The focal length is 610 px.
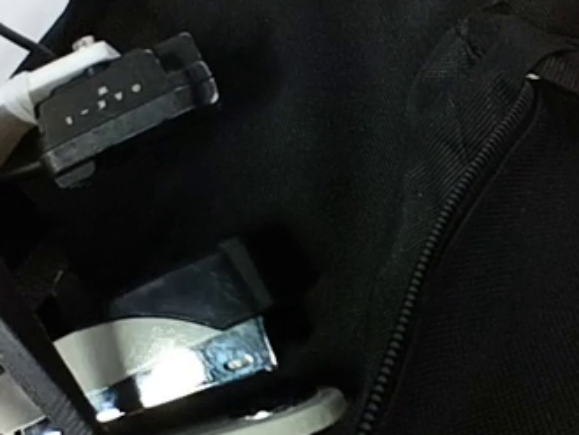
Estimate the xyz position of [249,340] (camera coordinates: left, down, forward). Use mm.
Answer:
(12, 36, 174)

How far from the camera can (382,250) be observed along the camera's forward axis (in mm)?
204

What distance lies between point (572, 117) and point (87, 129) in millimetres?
153

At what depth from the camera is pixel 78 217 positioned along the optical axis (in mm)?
239

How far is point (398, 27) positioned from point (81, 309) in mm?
154

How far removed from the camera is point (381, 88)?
0.716 feet

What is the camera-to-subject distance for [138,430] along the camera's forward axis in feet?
0.584

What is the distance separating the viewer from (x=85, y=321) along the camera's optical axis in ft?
0.654

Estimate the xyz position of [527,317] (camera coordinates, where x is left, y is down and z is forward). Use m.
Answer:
(-0.070, 0.029, 0.168)

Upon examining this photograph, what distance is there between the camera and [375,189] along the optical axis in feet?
0.696

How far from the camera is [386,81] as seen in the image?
0.218 m

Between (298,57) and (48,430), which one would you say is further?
(298,57)

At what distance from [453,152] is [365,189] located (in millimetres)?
34

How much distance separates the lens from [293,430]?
16.7 cm

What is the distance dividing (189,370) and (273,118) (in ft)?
0.332

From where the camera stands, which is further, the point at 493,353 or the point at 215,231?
the point at 215,231

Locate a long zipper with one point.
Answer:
(400, 351)
